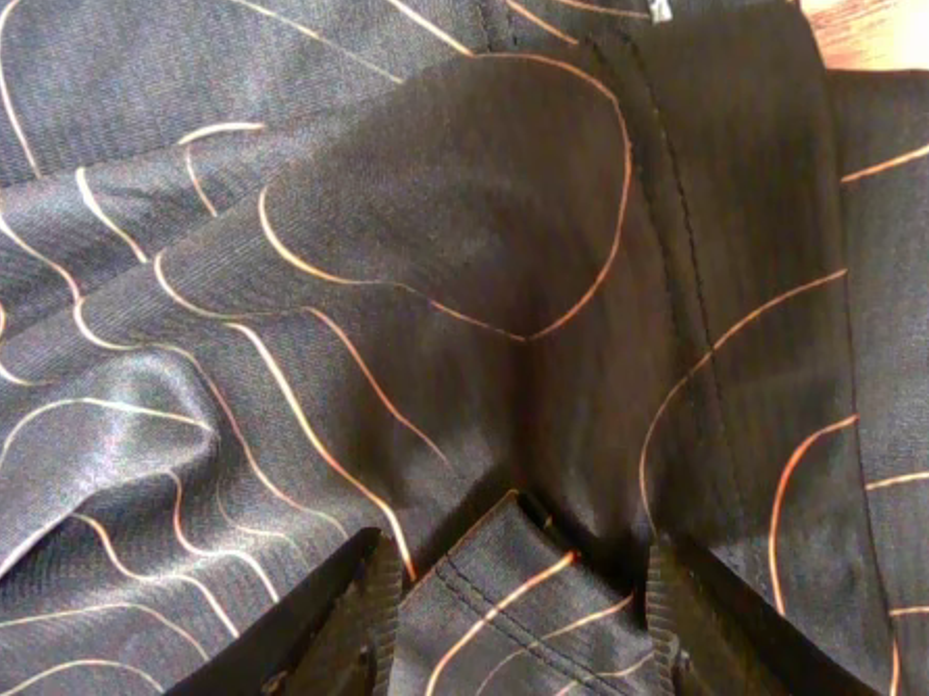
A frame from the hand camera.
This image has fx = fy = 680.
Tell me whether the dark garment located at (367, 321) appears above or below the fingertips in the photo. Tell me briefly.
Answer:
In the photo, the dark garment located at (367, 321) is above the fingertips.
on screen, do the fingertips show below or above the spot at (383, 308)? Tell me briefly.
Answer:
In the 2D image, the fingertips are below the spot at (383, 308).
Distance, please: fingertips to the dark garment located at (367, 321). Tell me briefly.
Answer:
1.6 inches in a straight line.
